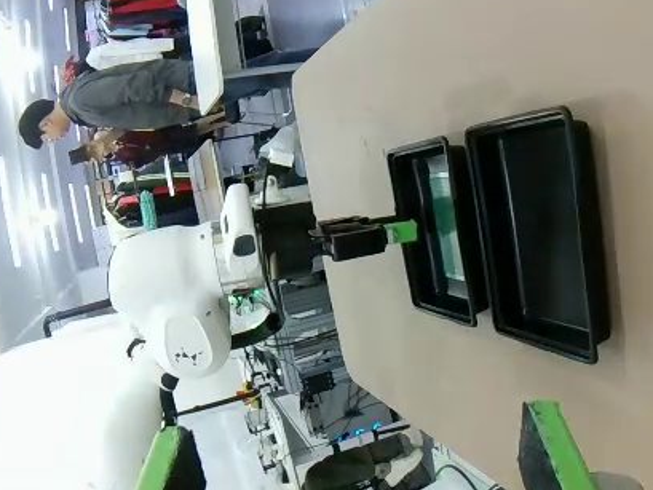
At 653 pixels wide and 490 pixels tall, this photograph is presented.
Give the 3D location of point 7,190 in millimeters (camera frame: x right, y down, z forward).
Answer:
(-2760, -491, 4467)

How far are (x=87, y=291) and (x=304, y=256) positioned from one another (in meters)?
6.191

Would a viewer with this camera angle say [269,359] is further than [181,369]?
Yes

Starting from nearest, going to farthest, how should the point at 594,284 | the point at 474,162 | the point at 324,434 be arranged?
the point at 594,284 < the point at 474,162 < the point at 324,434

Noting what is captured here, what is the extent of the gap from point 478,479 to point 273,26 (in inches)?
145.10

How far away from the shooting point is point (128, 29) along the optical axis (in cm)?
469.4

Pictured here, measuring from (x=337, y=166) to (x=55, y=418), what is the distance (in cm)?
375.4

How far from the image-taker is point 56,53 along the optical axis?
20.072 ft

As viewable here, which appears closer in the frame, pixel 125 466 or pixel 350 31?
pixel 125 466

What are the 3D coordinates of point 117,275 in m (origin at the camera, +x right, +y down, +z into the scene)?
(-0.236, 0.032, 0.622)

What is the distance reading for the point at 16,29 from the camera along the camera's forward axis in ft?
16.176

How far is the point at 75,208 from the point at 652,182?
698.8 cm

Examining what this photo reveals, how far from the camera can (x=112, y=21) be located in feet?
15.211

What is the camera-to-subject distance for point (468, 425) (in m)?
0.662

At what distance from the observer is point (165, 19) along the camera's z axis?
4737 mm

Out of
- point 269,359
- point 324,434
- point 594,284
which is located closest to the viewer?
point 594,284

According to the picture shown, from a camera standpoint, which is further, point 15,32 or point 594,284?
point 15,32

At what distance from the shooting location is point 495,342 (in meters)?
0.572

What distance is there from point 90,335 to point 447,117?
12.679ft

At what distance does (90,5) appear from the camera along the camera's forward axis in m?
5.860

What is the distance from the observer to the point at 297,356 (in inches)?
108.21

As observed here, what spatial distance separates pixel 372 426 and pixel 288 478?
696 mm

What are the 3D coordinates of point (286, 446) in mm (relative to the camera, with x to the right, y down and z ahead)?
(-198, 931, 2581)
